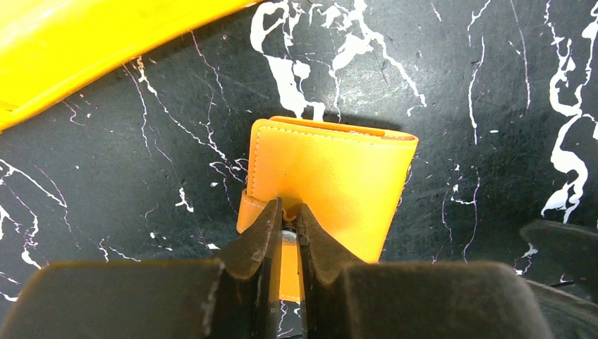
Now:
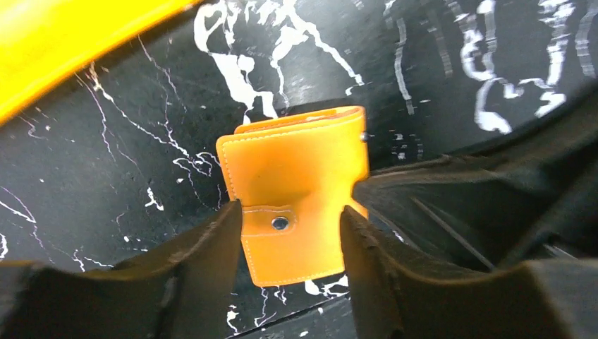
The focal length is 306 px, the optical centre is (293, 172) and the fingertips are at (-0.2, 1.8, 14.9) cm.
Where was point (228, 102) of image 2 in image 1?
[276, 109]
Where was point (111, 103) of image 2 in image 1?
[154, 97]
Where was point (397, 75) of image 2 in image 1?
[469, 100]
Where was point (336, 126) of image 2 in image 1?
[383, 147]
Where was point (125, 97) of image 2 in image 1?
[169, 92]
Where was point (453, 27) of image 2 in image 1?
[546, 50]
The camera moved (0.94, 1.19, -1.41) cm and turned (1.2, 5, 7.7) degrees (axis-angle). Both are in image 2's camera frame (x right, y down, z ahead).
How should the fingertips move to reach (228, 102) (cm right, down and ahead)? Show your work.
Match in image 1: (276, 109)
Lens distortion: small
Without the rotation = (276, 109) rotated by (-1.2, -5, -7.7) degrees = (241, 120)
Disparity in y = 120 - 102 = 18 px
Pixels from centre = 120 - 172 = -52 px
Depth = (focal length * move down - pixels from centre * move ahead) / disparity = (306 * 1.19 - (-52) * (-1.41)) / 18 = (364.14 - 73.32) / 18 = 290.82 / 18 = 16.2 cm
Right of the camera = (x - centre x) * depth / focal length = (228 - 293) * 16.2 / 306 = -3.4 cm
Down from the camera = (y - centre y) * depth / focal length = (102 - 172) * 16.2 / 306 = -3.7 cm
Offset = (right, down, depth) - fingertips = (-3.4, -3.7, 16.2) - (-0.2, 1.8, 14.9) = (-3.2, -5.5, 1.3) cm
Is that point where the fingertips would close? no
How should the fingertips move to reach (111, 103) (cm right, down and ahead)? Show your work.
Match in image 1: (154, 97)
Lens distortion: small
Without the rotation = (154, 97) rotated by (-1.2, -5, -7.7) degrees = (112, 122)
Disparity in y = 122 - 103 = 19 px
Pixels from centre = 122 - 172 = -50 px
Depth = (focal length * move down - pixels from centre * move ahead) / disparity = (306 * 1.19 - (-50) * (-1.41)) / 19 = (364.14 - 70.5) / 19 = 293.64 / 19 = 15.5 cm
Right of the camera = (x - centre x) * depth / focal length = (111 - 293) * 15.5 / 306 = -9.2 cm
Down from the camera = (y - centre y) * depth / focal length = (103 - 172) * 15.5 / 306 = -3.5 cm
Offset = (right, down, depth) - fingertips = (-9.2, -3.5, 15.5) - (-0.2, 1.8, 14.9) = (-9.0, -5.3, 0.6) cm
Is that point where the fingertips would close? no
